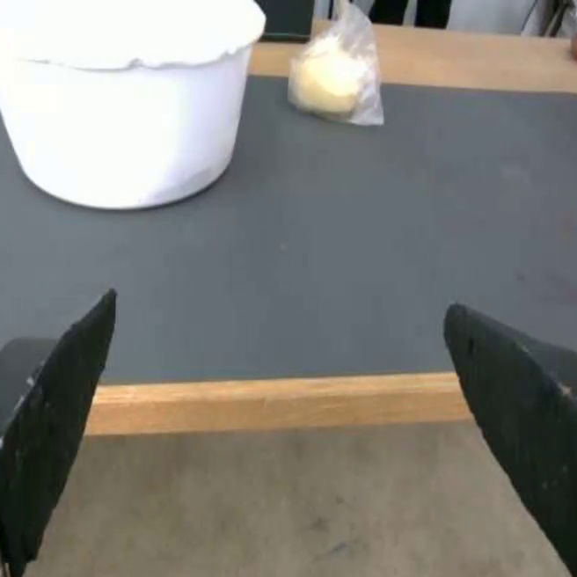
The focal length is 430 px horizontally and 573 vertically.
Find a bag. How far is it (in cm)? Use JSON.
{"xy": [335, 76], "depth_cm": 43.7}
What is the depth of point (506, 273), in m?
0.315
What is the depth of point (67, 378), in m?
0.098
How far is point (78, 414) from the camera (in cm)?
10.4
